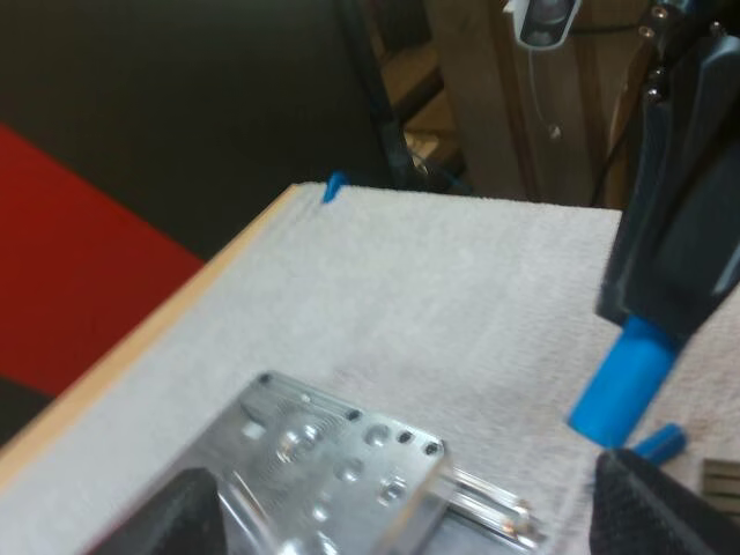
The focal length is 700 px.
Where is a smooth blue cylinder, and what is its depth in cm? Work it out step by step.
Position in the image: (628, 380)
Opposite edges: (591, 440), (659, 328)
Size in pixels = √((659 - 591)² + (440 - 328)²) = 131 px
Actual size ≈ 3.8 cm
Depth = focal length × actual size / size in pixels = 700 × 3.8 / 131 = 20.3 cm
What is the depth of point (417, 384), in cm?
57.8
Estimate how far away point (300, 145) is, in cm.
118.8
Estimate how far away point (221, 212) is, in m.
1.175
